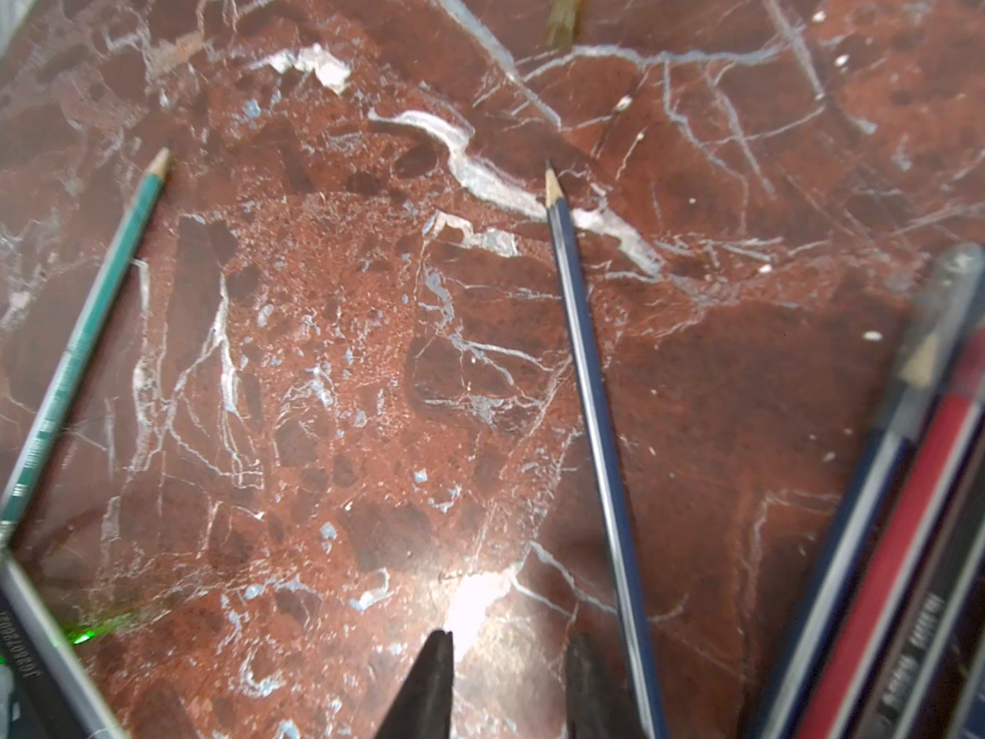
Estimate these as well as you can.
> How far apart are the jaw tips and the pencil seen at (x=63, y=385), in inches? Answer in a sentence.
The distance separating the pencil seen at (x=63, y=385) from the fingertips is 8.7 in.
